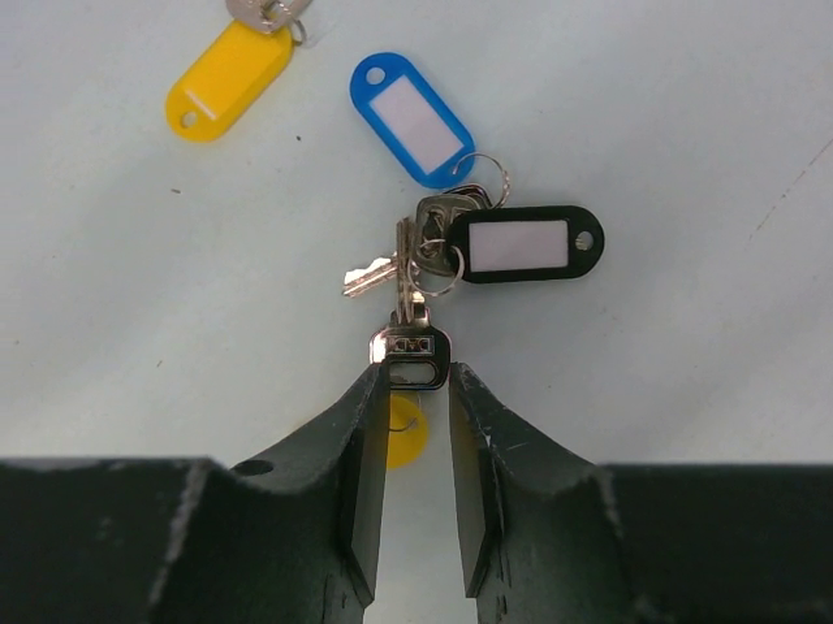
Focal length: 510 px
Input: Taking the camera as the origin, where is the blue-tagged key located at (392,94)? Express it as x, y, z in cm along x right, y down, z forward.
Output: (-0.9, -6.8, 15.5)
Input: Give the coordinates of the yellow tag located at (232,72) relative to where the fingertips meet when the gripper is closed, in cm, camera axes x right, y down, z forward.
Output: (-5.7, -9.2, 0.6)
